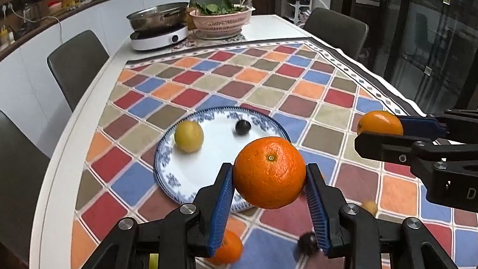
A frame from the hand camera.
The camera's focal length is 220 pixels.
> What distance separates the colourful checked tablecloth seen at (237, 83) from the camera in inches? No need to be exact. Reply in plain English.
The colourful checked tablecloth seen at (237, 83) has a depth from the camera of 20 inches.
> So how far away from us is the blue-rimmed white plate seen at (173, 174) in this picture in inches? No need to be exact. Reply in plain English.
From the viewpoint of this photo, the blue-rimmed white plate seen at (173, 174) is 11 inches away.
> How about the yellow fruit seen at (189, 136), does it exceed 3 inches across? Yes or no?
No
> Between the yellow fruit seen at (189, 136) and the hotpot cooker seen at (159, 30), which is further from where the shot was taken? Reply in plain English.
Measured from the camera, the farther of the hotpot cooker seen at (159, 30) and the yellow fruit seen at (189, 136) is the hotpot cooker.
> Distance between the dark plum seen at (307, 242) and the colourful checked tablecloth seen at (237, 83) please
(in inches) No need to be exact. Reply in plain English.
The Euclidean distance from the dark plum seen at (307, 242) to the colourful checked tablecloth seen at (237, 83) measures 15 inches.
